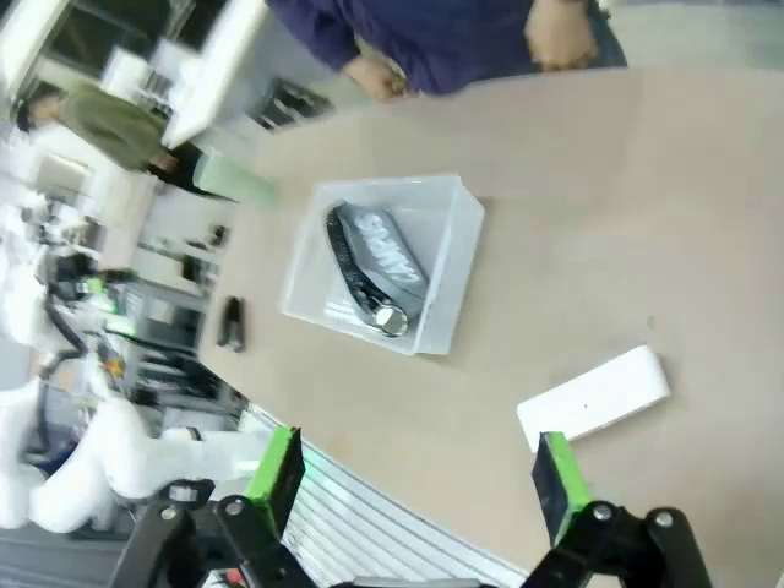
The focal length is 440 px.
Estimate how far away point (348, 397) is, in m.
0.636
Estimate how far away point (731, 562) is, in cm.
26.1
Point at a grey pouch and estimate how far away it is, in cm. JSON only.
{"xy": [371, 227], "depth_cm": 65.4}
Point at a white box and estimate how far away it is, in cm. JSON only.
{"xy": [429, 223], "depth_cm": 60.3}
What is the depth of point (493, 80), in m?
0.604
